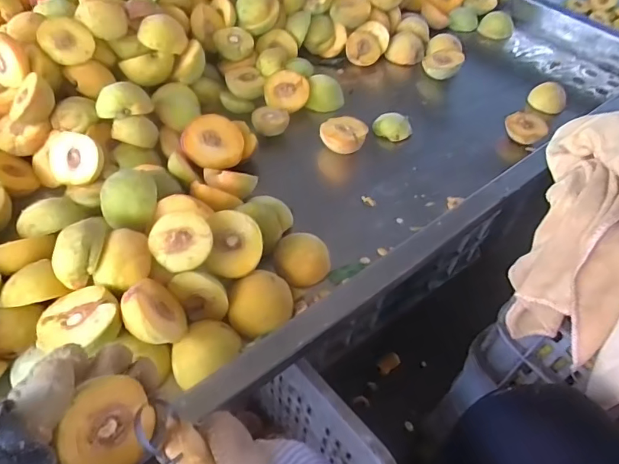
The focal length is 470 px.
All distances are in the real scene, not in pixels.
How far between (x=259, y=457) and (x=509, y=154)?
0.556 meters

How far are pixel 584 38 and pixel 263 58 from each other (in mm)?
608

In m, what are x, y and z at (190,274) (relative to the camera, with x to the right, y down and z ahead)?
(-0.107, 0.039, 0.427)

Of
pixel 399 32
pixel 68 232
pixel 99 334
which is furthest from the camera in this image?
pixel 399 32

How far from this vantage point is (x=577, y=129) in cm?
43.0

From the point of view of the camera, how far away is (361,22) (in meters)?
0.786

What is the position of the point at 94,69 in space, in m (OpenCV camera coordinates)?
(-0.267, -0.203, 0.591)

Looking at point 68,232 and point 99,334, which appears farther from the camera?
point 68,232

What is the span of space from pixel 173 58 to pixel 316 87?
0.204 meters

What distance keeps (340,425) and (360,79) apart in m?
0.567

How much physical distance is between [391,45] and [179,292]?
586 mm

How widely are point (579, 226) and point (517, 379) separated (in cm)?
25.0

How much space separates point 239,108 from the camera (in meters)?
0.653

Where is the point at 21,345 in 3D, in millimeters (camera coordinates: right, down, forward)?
(-254, 100, 417)

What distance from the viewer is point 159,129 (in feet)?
1.929

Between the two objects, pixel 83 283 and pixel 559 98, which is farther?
pixel 559 98

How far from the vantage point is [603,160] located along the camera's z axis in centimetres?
38.8

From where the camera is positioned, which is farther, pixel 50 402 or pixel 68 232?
pixel 68 232

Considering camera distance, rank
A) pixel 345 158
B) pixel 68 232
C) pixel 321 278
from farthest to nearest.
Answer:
pixel 345 158, pixel 321 278, pixel 68 232

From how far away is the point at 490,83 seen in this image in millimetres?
750

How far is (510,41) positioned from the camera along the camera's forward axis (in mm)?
887

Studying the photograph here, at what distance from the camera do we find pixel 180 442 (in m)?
0.262

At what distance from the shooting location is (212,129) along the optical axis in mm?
570
